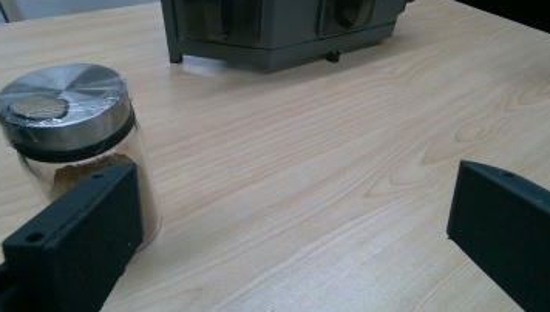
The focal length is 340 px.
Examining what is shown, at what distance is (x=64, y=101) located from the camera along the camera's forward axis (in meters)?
0.160

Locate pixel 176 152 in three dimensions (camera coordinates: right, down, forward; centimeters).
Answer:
(-9.2, -0.4, 31.0)

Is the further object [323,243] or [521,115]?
[521,115]

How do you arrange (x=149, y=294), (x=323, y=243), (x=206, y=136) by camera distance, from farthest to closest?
(x=206, y=136), (x=323, y=243), (x=149, y=294)

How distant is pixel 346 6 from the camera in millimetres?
419

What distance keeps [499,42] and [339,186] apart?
47.9 cm

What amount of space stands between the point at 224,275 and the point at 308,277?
56mm

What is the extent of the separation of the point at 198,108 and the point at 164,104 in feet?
0.130

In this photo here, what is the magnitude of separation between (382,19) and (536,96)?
0.223m

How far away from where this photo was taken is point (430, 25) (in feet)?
2.038

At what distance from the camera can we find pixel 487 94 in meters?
0.435

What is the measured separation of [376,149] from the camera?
0.337 meters

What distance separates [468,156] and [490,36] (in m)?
0.377

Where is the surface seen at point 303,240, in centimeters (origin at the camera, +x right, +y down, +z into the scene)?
(2.1, 6.2, 24.8)

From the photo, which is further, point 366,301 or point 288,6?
point 288,6

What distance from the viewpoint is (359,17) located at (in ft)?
1.411

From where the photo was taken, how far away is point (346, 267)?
9.21 inches

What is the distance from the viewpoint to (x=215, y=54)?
16.60 inches

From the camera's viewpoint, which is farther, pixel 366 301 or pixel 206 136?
pixel 206 136

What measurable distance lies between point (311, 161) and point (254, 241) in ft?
0.339

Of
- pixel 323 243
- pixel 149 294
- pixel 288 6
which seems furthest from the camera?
pixel 288 6

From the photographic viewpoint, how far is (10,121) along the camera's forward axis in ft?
0.482

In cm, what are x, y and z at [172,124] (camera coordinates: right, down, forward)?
(-10.7, -3.3, 34.3)
